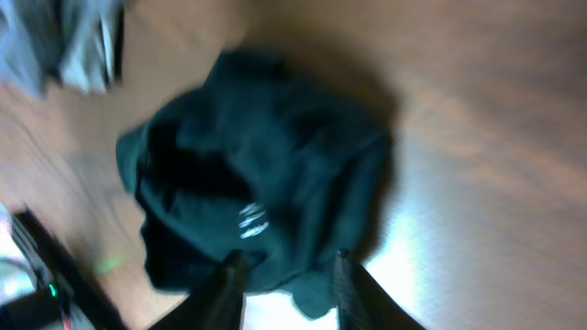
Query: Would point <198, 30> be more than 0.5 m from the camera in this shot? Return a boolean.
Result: false
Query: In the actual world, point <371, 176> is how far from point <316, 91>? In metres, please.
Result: Looks like 0.062 m.
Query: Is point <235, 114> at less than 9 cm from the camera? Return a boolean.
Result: false
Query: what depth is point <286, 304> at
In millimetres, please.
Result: It's 252 mm away.
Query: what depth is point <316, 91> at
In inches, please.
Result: Around 7.2 in.
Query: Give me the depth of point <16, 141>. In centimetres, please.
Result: The depth is 50.7 cm.
